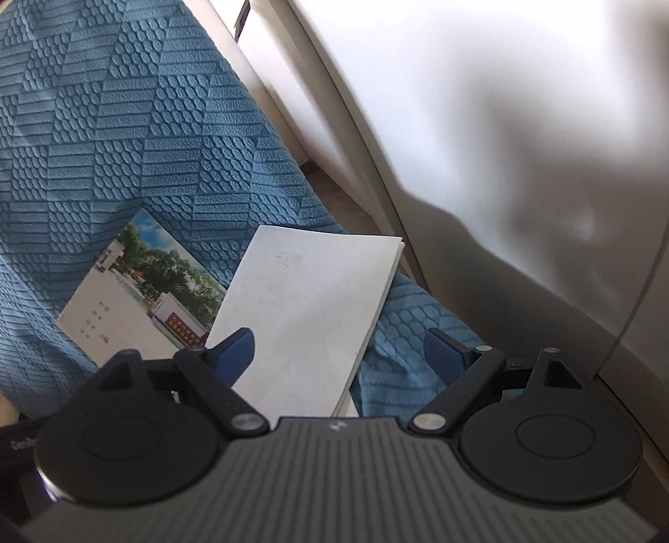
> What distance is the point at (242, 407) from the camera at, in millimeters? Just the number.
62
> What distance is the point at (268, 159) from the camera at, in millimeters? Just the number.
283
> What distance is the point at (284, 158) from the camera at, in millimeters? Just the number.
284
